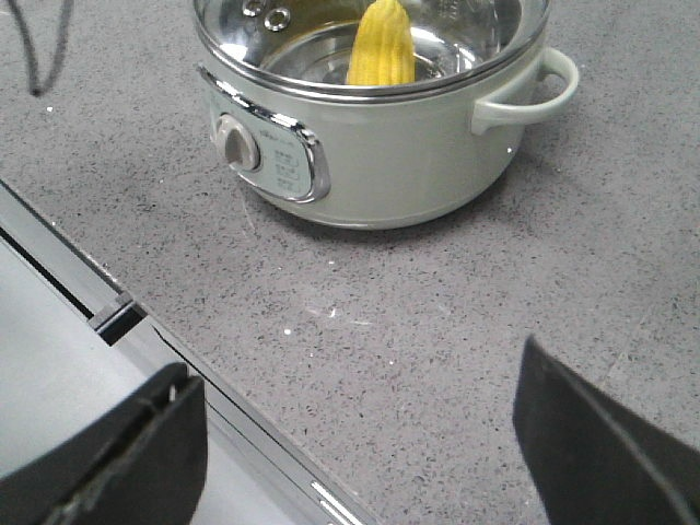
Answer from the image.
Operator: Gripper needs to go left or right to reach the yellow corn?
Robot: Right
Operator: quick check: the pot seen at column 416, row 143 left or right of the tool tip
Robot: Right
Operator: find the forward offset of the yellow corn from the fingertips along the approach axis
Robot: Roughly 32.6 centimetres
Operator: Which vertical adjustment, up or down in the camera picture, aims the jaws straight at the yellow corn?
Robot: Up
